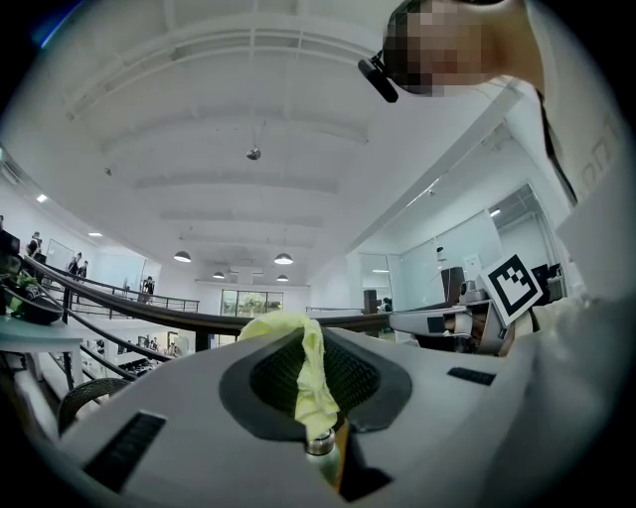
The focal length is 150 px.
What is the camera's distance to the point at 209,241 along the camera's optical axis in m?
4.668

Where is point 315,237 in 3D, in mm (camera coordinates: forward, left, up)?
(5465, 49, 609)

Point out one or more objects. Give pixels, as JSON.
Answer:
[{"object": "cloth", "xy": [304, 370]}, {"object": "bottle cap", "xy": [319, 446]}]

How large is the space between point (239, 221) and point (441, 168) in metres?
4.743

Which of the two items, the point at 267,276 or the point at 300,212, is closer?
the point at 300,212

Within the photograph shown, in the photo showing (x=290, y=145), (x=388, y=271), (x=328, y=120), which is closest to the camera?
(x=328, y=120)

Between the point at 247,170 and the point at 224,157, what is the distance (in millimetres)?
576

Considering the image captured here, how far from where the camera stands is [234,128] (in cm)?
191.5

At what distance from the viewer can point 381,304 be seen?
466.5 cm

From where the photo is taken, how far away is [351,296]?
3.363m

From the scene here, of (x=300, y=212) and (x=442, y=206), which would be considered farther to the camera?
(x=300, y=212)

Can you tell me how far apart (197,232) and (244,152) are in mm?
3493

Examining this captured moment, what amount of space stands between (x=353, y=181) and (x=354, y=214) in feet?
2.373

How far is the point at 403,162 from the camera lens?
1.464 metres

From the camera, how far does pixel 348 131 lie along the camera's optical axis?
6.935 feet

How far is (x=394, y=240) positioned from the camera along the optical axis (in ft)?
13.839

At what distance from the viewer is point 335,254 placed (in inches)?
148.98

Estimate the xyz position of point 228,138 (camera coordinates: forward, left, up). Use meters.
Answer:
(2.073, 1.596, 2.093)
